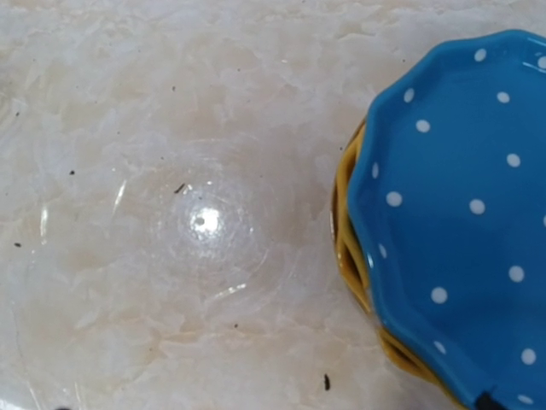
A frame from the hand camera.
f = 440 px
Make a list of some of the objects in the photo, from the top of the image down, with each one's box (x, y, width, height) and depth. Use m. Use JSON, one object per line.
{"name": "blue polka dot plate", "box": [347, 31, 199, 379], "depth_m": 0.195}
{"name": "yellow woven basket", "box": [331, 119, 134, 289], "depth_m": 0.201}

